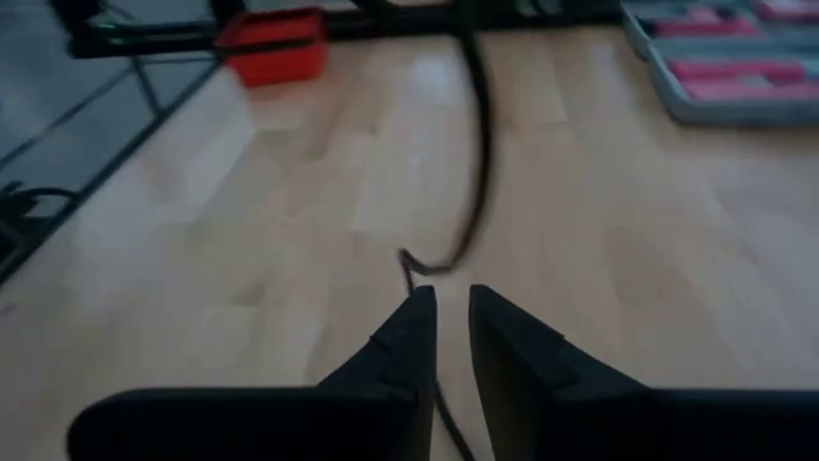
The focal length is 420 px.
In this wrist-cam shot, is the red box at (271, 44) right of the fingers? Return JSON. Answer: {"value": false}
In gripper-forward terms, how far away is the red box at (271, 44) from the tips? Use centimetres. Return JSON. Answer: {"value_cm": 40.4}
